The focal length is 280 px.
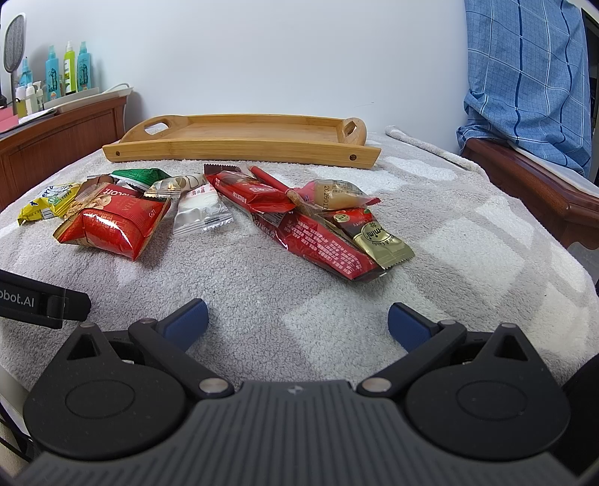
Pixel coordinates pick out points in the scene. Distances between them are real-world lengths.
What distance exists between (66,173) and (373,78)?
718mm

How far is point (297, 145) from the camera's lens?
310mm

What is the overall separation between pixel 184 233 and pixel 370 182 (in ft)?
0.638

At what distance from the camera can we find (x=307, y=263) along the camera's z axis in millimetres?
183

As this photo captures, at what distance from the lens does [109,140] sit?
60.6cm

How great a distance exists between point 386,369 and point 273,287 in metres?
0.111

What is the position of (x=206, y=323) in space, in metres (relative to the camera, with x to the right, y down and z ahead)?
(-0.048, 0.046, 0.138)

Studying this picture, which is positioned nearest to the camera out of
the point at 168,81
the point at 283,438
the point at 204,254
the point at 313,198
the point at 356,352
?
the point at 283,438

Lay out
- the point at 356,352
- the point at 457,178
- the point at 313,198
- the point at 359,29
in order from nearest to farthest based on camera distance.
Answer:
the point at 356,352 < the point at 313,198 < the point at 457,178 < the point at 359,29

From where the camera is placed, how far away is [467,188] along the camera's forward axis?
0.311 m

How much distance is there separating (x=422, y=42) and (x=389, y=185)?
0.568m

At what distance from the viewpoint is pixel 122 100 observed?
607mm

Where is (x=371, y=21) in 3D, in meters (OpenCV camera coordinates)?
(0.189, -0.550, 0.531)

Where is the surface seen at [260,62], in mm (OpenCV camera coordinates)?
(-97, -460, 624)

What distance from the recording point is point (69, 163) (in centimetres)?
47.2

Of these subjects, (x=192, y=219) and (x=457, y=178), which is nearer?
(x=192, y=219)

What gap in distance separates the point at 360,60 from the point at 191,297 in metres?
0.696

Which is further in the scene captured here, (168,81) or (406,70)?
(168,81)

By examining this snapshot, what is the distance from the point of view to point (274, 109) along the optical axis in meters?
0.693

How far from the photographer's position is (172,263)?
0.179 m

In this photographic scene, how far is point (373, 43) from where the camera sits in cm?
56.6

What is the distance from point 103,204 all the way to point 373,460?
220mm

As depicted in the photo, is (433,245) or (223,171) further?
(223,171)
